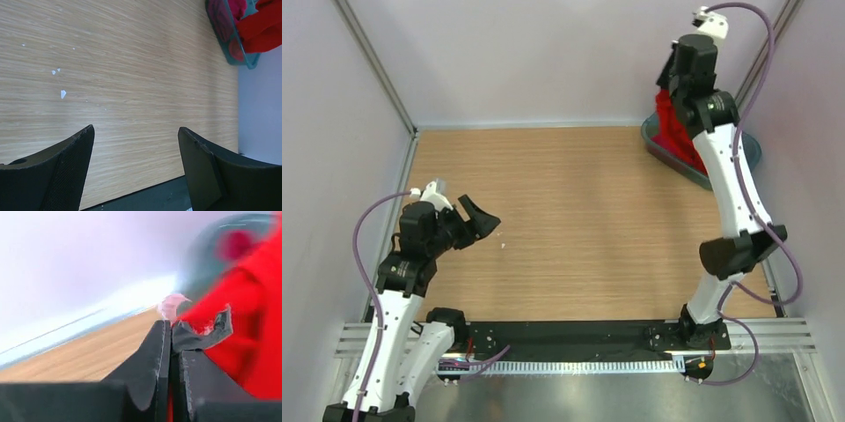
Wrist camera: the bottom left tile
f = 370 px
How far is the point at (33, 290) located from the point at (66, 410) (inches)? 19.9
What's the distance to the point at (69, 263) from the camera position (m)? 0.494
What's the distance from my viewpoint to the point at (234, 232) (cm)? 49.3
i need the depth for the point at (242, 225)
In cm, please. 50.1
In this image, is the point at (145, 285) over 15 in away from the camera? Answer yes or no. yes
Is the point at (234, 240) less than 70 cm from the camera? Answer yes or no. yes
